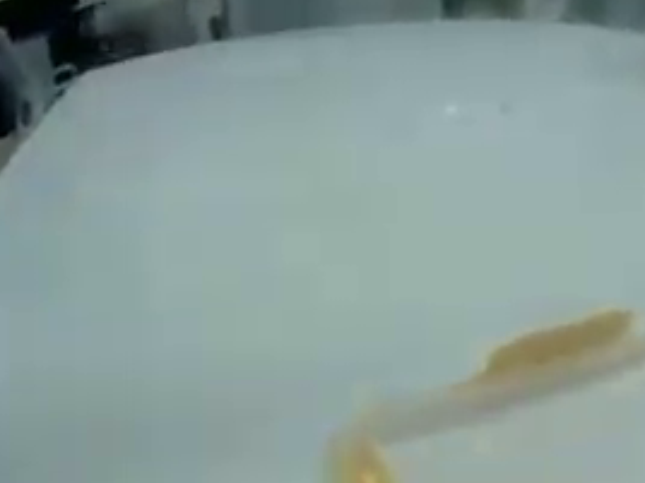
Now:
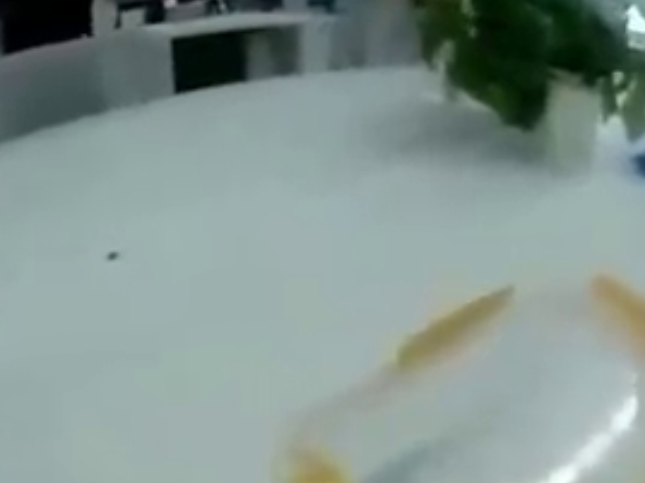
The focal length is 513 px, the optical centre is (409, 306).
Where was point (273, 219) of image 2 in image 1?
[634, 112]
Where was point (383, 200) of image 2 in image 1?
out of view
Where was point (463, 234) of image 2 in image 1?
out of view
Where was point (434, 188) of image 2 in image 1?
out of view
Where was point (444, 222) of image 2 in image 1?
out of view
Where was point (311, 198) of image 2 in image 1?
out of view
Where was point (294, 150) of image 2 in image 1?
[613, 72]
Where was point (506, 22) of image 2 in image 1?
out of view
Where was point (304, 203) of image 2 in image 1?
out of view
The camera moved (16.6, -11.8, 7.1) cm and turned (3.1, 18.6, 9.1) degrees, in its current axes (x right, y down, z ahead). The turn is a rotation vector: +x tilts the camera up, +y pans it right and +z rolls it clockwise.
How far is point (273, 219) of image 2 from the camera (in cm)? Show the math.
In image 1: (634, 112)
Lens distortion: too large to triangulate
Depth by eye ≈ 46.1 cm
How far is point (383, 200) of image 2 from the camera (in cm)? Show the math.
In image 1: out of view, so can't triangulate
Depth by eye ≈ 51.2 cm
